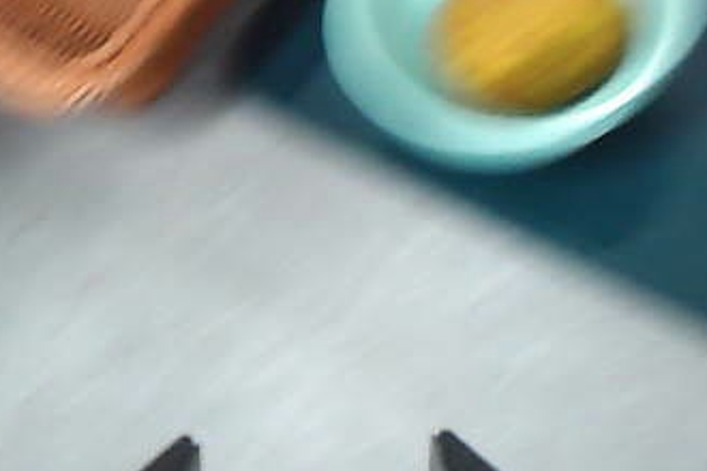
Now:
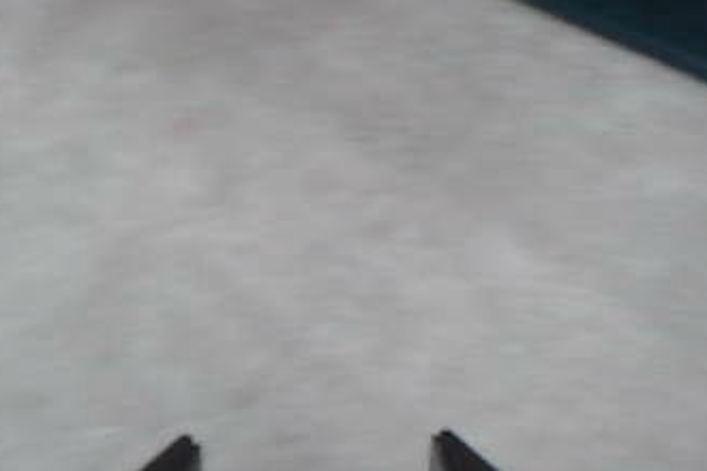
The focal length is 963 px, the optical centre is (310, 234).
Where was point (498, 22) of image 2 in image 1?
[369, 202]
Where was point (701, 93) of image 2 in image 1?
[546, 277]
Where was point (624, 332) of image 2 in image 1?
out of view
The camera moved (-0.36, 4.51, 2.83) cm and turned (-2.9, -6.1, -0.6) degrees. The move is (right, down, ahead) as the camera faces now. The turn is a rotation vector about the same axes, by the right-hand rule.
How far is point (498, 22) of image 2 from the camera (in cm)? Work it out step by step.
Same point in image 1: (369, 202)
Lens distortion: small
Corrected for the turn = (369, 202) rotated by (2.9, 6.1, 0.6) degrees = (474, 154)
Parallax in y = 154 - 22 = 132 px
Pixels from centre = 154 - 234 = -80 px
Depth = (focal length * move down - pixels from centre * move ahead) / parallax = (963 * 4.51 - (-80) * 2.83) / 132 = (4343.13 - (-226.4)) / 132 = 4569.53 / 132 = 34.6 cm
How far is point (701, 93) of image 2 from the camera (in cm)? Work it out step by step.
Same point in image 1: (546, 277)
Lens distortion: small
Corrected for the turn = (546, 277) rotated by (2.9, 6.1, 0.6) degrees = (658, 232)
Parallax in y = 232 - 93 = 139 px
Pixels from centre = 232 - 234 = -2 px
Depth = (focal length * move down - pixels from centre * move ahead) / parallax = (963 * 4.51 - (-2) * 2.83) / 139 = (4343.13 - (-5.66)) / 139 = 4348.79 / 139 = 31.3 cm
